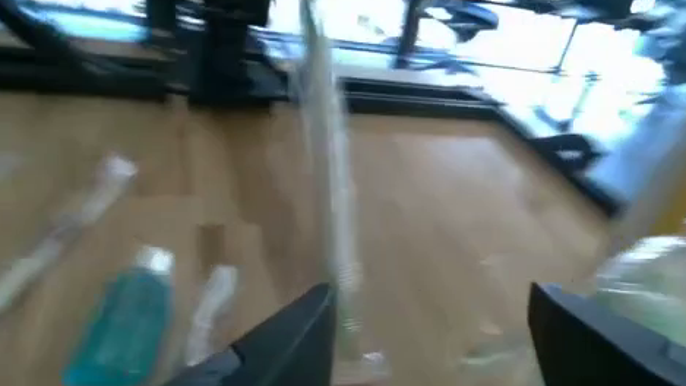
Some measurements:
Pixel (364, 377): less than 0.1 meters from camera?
No

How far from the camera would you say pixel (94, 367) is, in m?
0.234

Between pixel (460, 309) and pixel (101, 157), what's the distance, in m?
0.317

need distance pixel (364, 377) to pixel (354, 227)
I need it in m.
0.146

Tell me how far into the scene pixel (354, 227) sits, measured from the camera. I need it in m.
0.390

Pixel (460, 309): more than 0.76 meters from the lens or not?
No

